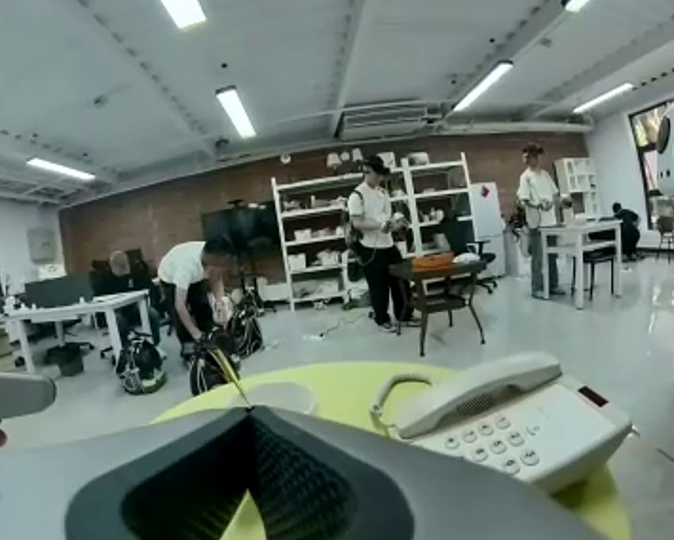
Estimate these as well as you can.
The distance between the camera and the point at column 69, row 383 comes out to 173 centimeters.
The distance between the camera and the point at column 365, row 219 comes out to 270 centimeters.
The distance between the camera and the point at column 226, row 38 comes out to 192 centimeters.
